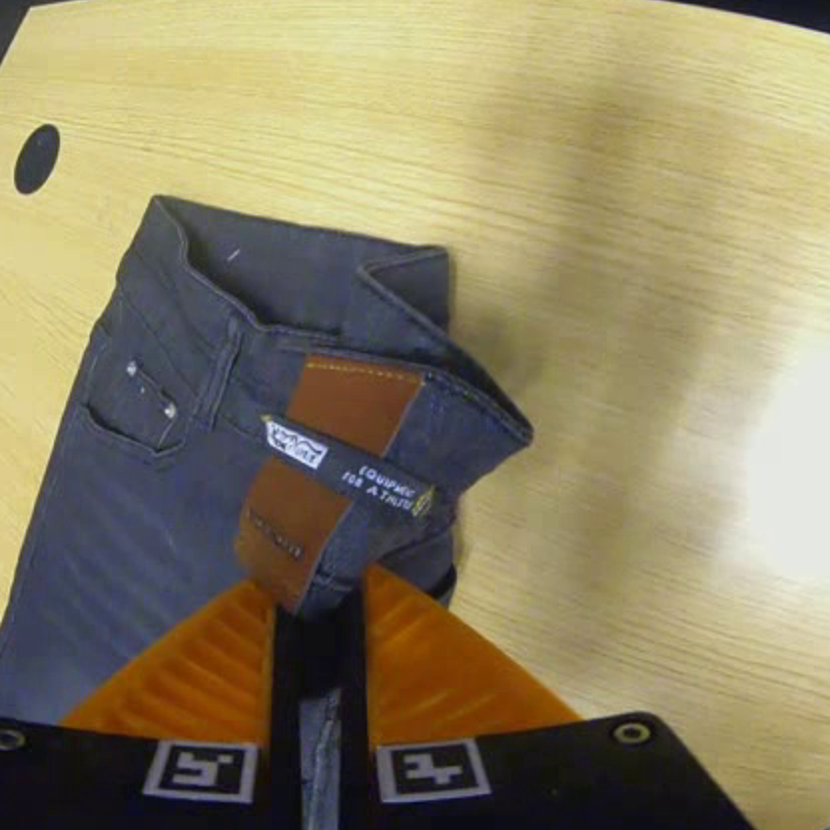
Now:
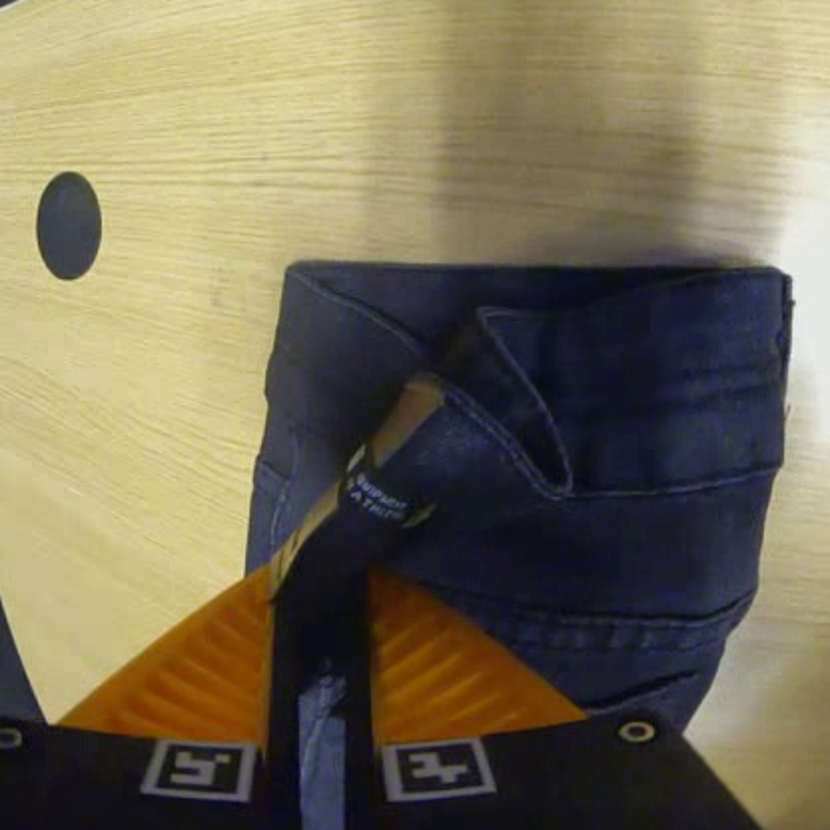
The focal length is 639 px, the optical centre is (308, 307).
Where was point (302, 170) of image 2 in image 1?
[176, 144]
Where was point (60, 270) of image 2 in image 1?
[22, 187]
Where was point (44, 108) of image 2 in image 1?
[60, 80]
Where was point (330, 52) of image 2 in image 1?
[217, 76]
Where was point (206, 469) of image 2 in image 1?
[59, 334]
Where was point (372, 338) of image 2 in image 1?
[169, 246]
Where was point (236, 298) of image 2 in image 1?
[114, 218]
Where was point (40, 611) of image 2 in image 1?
out of view
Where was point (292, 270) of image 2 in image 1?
[148, 202]
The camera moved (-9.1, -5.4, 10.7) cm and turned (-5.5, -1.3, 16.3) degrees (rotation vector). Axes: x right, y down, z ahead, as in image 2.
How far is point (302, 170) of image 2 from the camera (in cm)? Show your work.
Match in image 1: (176, 144)
Lens distortion: too large to triangulate
Estimated depth ≈ 21.6 cm
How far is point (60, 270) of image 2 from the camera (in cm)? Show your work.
Match in image 1: (22, 187)
Lens distortion: too large to triangulate
Estimated depth ≈ 30.2 cm
